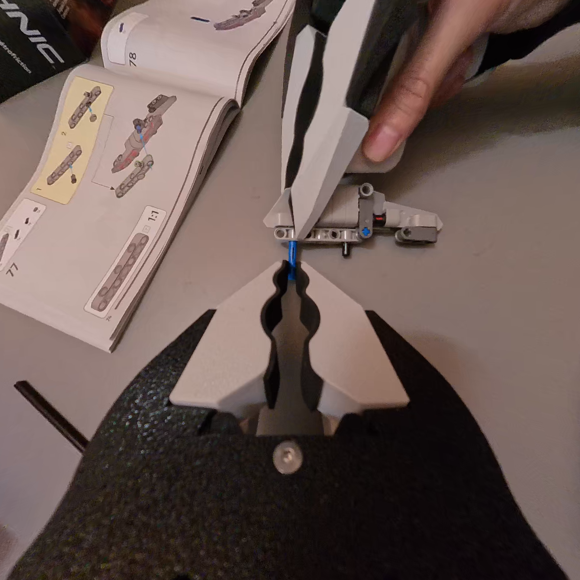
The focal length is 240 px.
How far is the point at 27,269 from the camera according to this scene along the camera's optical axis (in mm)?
165

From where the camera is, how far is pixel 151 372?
71 millimetres

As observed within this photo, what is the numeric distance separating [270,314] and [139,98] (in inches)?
7.70

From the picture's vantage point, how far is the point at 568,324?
135 millimetres

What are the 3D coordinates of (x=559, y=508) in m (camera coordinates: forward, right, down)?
(0.115, 0.128, 0.103)

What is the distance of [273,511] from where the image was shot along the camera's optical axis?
4.3cm

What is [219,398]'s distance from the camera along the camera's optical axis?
0.213 ft

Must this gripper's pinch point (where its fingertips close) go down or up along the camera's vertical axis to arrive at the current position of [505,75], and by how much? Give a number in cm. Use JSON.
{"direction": "up", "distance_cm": 14.4}

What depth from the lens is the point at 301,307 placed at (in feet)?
0.349

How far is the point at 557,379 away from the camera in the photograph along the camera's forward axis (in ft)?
0.423

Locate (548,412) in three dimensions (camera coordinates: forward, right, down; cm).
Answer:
(12.5, 13.3, 6.3)

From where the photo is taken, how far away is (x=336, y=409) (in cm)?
6.8

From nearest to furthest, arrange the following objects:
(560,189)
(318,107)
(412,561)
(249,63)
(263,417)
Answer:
(412,561), (318,107), (263,417), (560,189), (249,63)

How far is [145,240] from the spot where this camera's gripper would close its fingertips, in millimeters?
100

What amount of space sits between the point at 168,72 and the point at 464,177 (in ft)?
0.774

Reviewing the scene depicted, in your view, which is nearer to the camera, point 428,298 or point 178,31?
point 428,298

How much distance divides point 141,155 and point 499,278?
248 millimetres

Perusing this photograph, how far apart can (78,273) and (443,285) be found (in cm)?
23.3

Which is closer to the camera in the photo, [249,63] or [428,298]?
[428,298]

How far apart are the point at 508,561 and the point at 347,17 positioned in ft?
0.527

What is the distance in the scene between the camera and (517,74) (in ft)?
0.587

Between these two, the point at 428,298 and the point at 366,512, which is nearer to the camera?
the point at 366,512

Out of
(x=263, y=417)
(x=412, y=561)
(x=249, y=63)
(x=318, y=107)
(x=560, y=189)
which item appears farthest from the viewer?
(x=249, y=63)

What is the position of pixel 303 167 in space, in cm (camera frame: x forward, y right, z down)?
(12.0, 0.7, -6.1)

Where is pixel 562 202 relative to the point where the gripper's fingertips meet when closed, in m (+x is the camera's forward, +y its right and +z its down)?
(0.000, 0.171, -0.041)

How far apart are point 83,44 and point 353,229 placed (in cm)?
28.4

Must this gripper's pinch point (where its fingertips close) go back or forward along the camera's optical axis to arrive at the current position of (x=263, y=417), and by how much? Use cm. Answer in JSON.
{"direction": "back", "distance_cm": 1.8}
